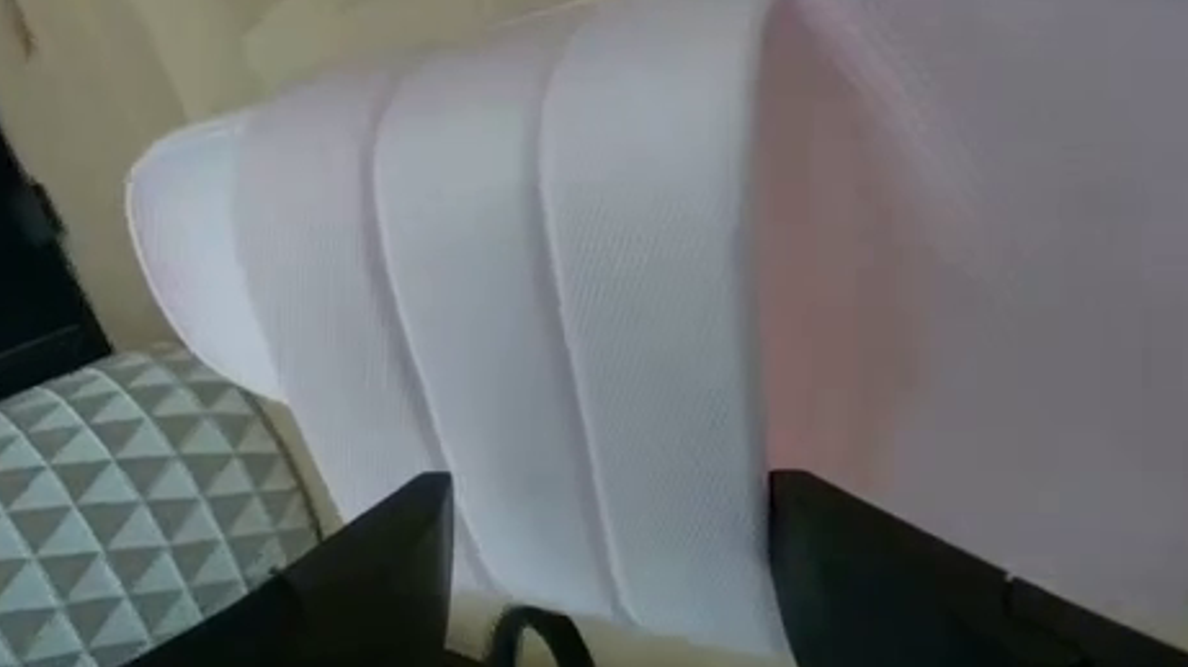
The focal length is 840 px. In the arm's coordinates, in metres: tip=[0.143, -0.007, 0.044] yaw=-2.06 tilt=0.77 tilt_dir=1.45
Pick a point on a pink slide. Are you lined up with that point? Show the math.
Pink slide: pixel (864, 207)
Spot straight below the gripper: (645, 469)
Offset right in the image ≈ 0.008 m
Offset up in the image ≈ 0.028 m
Image right, in the arm's axes = (cos(yaw), sin(yaw)) = (cos(-2.06), sin(-2.06)) = (-0.470, -0.883)
Image up, in the arm's axes = (-sin(yaw), cos(yaw)) = (0.883, -0.470)
Move = offset right · image right + offset up · image up = 0.008 · (-0.470, -0.883) + 0.028 · (0.883, -0.470) = (0.021, -0.020) m
New position = tip + move = (0.143, -0.007) + (0.021, -0.020) = (0.164, -0.027) m
Length of the move = √(0.021² + (-0.020)²) = 0.029 m
Lined up (within 0.02 m)? 0.029 ≥ 0.02, so no
